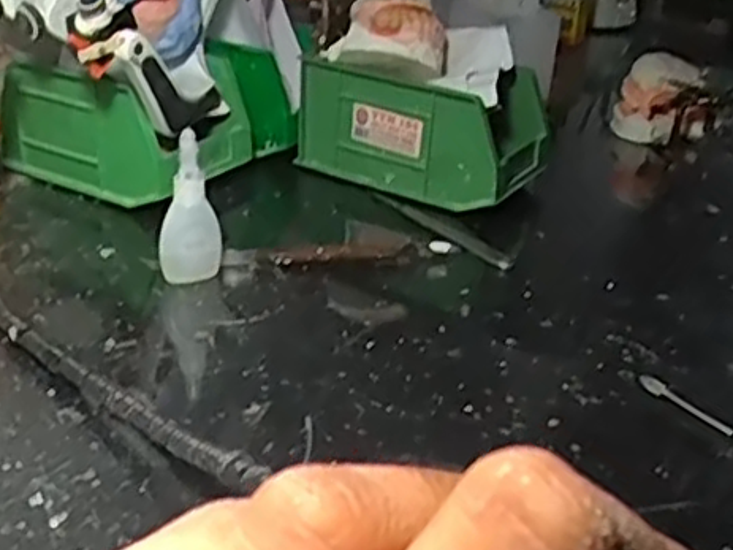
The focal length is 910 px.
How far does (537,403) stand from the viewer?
1.465 feet

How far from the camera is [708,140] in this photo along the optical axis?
0.82 m

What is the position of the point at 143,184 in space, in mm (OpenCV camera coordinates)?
(-148, -60, 602)

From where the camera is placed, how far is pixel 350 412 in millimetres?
426

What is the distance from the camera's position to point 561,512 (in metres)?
0.09

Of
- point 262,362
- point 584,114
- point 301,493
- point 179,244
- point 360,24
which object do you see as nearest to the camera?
point 301,493

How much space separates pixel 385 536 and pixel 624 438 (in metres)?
0.34

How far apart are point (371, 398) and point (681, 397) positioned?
15.1 cm

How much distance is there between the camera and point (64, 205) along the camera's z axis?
0.64 metres

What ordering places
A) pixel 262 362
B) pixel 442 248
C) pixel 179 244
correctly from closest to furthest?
pixel 262 362, pixel 179 244, pixel 442 248

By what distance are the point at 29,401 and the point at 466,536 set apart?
369 millimetres

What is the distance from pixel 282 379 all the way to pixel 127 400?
0.08 m

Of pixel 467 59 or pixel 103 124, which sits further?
pixel 467 59

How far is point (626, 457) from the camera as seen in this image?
0.42 metres

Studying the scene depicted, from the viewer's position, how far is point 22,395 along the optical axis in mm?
427

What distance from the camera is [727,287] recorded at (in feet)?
1.87

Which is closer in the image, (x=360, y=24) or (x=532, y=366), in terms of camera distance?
(x=532, y=366)

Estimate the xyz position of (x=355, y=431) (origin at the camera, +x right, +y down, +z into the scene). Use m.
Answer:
(-0.005, 0.071, 0.415)

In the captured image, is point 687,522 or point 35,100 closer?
point 687,522

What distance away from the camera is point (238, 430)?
0.41m

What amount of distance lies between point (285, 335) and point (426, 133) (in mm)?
223

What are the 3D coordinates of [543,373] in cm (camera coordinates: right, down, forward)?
(9.0, 5.0, 46.6)

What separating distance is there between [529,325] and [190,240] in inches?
7.80
